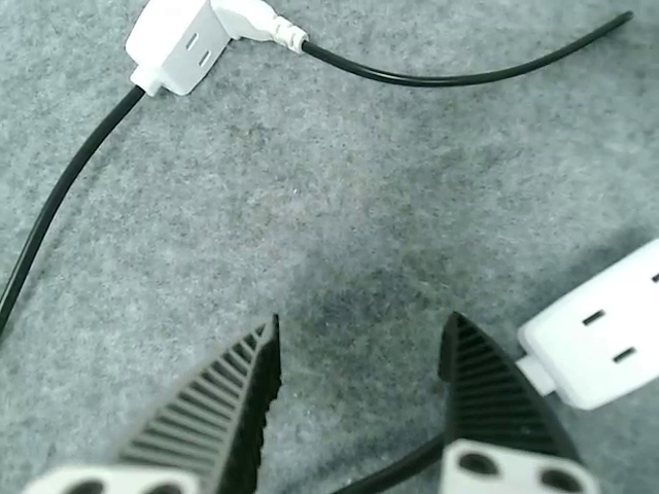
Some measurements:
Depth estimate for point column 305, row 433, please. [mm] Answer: Point column 305, row 433 has a depth from the camera of 154mm.
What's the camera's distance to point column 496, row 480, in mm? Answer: Looking through the camera, point column 496, row 480 is about 71mm away.
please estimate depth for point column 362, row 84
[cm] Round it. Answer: Looking through the camera, point column 362, row 84 is about 17cm away.
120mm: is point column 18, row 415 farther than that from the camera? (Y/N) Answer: Y
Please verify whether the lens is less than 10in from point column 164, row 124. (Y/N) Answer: Y
